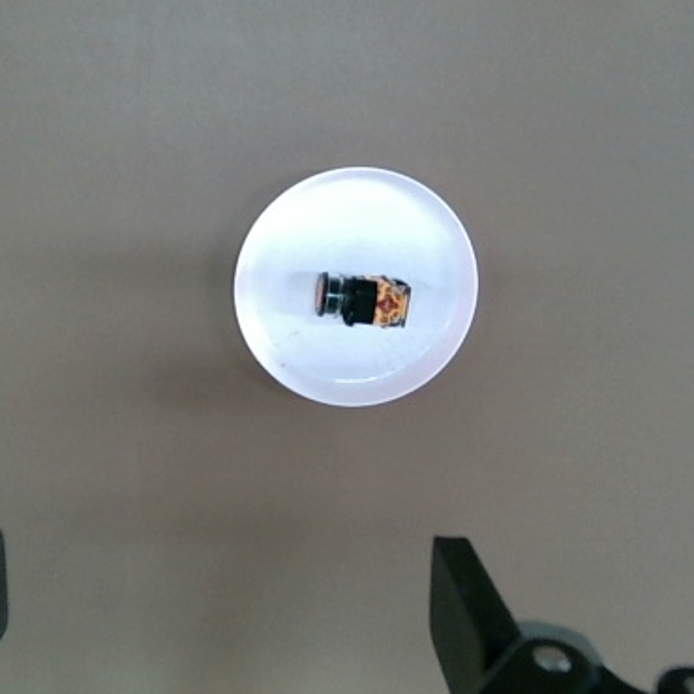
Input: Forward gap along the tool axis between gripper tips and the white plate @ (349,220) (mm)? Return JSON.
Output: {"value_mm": 403}
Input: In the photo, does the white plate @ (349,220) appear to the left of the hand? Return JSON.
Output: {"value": false}
